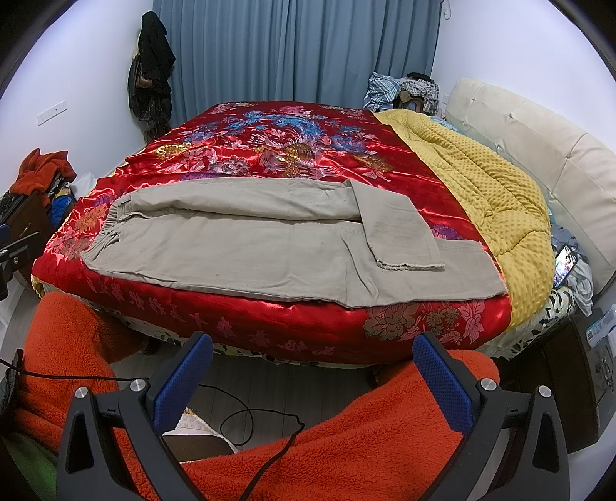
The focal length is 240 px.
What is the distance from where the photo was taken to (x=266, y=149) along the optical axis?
66.5 cm

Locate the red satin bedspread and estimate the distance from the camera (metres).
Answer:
[269,153], 0.661 metres

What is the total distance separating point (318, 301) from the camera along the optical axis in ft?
1.11

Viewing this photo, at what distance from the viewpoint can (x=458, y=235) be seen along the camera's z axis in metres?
0.46

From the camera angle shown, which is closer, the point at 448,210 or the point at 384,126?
the point at 448,210

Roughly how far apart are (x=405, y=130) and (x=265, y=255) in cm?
124.2

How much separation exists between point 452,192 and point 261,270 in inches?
25.53

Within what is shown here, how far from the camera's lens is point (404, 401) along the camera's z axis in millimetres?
207

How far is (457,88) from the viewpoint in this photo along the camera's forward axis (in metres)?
1.07

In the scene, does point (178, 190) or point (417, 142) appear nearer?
point (178, 190)

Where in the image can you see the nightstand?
[545, 375]

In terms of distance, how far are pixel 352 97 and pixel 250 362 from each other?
240.0cm

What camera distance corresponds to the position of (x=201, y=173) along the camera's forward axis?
1.870 ft

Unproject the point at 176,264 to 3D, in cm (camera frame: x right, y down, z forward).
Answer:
(-22.3, 0.1, 34.9)

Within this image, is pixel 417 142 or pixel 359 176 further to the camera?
pixel 417 142

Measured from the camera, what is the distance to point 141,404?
55 mm

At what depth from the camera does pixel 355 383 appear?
67.7cm

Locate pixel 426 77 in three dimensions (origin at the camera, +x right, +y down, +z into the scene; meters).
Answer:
(1.177, -1.882, 1.599)

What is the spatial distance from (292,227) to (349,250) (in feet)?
0.38
